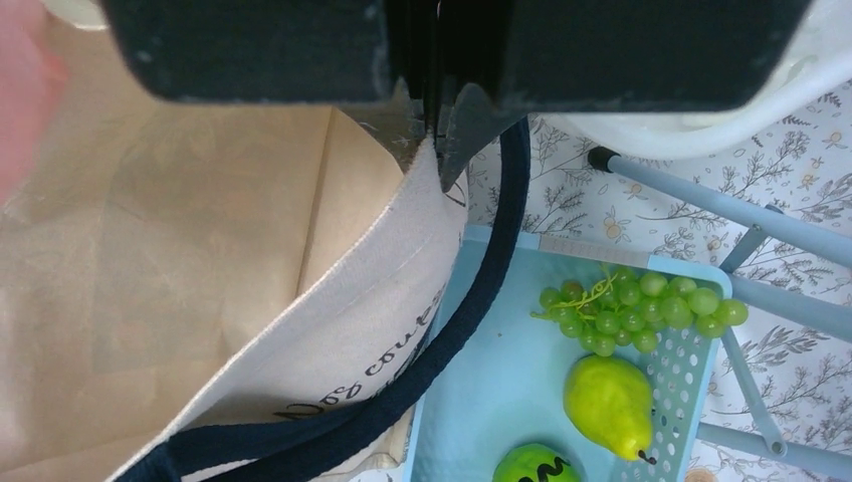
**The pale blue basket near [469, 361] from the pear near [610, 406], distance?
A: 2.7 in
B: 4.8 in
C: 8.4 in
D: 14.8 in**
B: 4.8 in

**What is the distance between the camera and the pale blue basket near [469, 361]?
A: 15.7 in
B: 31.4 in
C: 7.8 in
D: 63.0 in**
A: 15.7 in

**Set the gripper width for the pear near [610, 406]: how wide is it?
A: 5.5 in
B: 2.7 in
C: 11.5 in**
B: 2.7 in

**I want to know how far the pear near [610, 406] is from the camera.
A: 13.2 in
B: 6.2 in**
A: 13.2 in

